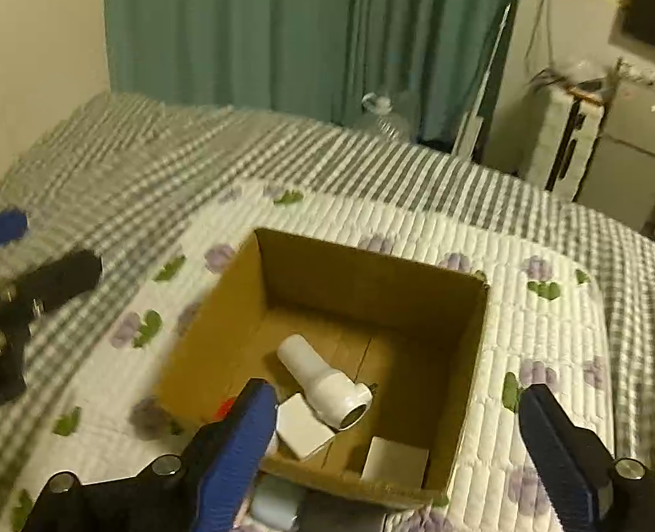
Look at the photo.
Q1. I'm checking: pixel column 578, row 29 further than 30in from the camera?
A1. yes

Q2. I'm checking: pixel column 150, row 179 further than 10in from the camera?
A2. yes

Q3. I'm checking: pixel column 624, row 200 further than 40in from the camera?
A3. yes

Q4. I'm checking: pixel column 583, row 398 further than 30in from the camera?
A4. no

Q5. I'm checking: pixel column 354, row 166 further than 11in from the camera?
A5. yes

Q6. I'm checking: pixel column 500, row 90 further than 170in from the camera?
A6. no

